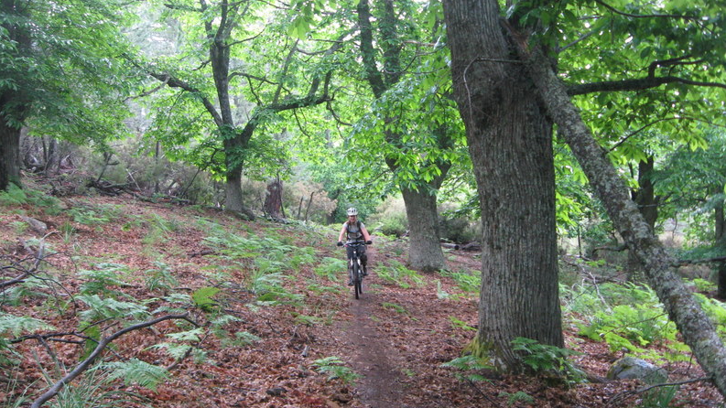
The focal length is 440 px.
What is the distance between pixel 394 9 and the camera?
42.1ft

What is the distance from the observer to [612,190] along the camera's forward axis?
3.37 metres

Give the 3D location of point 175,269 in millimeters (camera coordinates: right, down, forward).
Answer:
(-3074, 1073, 7290)

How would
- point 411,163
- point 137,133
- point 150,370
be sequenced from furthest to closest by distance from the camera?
point 137,133 > point 411,163 > point 150,370

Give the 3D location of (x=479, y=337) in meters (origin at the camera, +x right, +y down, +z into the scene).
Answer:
(1.36, 1.56, 5.20)

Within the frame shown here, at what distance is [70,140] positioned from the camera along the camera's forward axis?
485 inches

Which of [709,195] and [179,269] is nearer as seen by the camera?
[179,269]

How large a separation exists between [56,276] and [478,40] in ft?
19.1

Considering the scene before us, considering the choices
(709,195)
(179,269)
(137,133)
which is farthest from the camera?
(137,133)

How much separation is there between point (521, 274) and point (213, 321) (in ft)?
11.3

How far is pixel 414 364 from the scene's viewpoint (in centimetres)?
547

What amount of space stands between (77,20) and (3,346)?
9.51 metres

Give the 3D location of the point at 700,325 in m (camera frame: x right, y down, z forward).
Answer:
(2.07, 0.74, 2.72)

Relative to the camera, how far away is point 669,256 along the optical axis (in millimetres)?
2994

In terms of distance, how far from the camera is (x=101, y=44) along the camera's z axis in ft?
36.4

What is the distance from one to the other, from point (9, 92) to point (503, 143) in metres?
10.9

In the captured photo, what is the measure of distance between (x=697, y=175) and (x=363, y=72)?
10.3 meters

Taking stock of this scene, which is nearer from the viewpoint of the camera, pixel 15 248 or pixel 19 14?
pixel 15 248

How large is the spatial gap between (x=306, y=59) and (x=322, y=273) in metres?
8.45

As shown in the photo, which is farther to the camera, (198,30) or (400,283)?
(198,30)

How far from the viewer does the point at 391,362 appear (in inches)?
218

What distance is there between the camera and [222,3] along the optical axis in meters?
15.1

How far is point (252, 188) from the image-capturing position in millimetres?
23033
